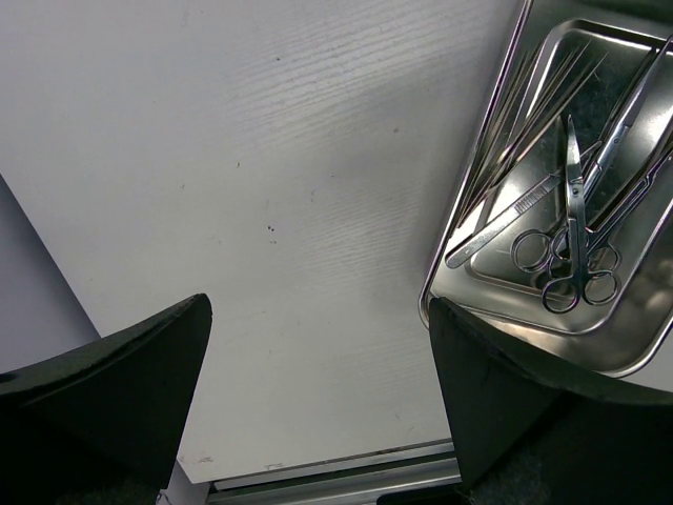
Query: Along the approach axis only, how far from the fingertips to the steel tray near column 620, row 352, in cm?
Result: 4.8
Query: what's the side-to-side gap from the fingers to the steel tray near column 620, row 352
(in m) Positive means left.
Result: -0.201
